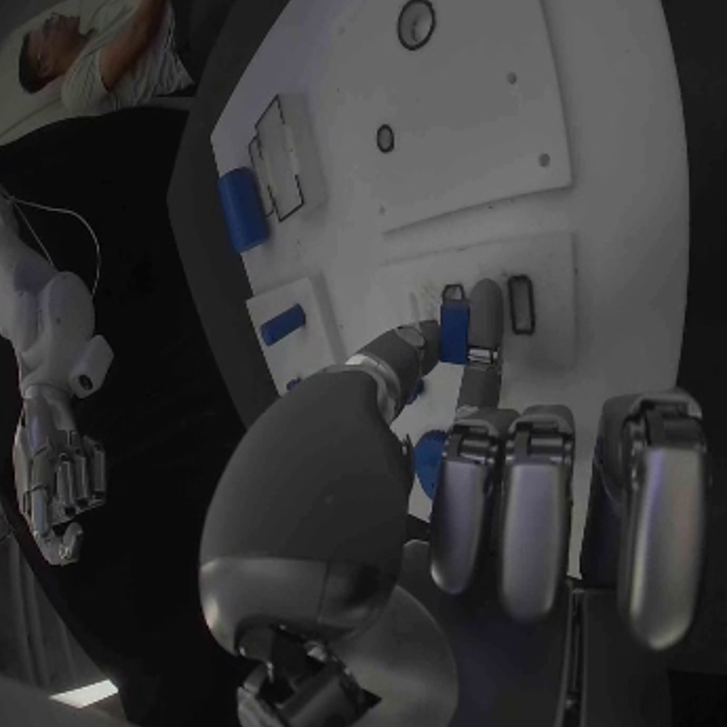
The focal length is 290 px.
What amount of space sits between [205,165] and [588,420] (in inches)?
19.13

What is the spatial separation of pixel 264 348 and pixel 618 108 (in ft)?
1.141

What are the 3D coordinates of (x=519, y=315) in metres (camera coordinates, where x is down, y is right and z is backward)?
(-0.019, 0.073, -0.122)

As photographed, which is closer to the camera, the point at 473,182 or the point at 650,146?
the point at 650,146

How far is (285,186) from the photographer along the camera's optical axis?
19.3cm

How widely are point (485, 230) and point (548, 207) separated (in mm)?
33

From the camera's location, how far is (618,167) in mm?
74

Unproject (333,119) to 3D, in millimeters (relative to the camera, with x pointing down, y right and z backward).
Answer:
(-127, -25, -165)

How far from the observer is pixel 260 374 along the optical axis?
43.7 cm

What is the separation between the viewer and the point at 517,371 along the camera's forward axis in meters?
0.142

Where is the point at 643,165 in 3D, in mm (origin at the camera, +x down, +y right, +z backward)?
(-66, 104, -65)

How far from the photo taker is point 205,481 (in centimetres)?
123.4

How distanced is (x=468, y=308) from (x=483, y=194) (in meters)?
0.043

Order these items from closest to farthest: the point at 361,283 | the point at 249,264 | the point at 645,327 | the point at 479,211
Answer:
the point at 645,327 < the point at 479,211 < the point at 361,283 < the point at 249,264

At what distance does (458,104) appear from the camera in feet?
0.345

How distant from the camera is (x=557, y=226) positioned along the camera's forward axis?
102 millimetres

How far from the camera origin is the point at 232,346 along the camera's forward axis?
1.606 feet

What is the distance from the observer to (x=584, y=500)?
0.439 ft

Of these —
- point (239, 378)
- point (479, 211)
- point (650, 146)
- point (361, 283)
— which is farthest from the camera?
point (239, 378)

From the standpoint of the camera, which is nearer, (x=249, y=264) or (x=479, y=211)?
(x=479, y=211)

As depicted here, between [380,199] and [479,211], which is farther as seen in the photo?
[380,199]

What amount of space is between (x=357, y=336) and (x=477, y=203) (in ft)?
0.426

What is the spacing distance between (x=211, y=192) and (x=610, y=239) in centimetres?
44.3
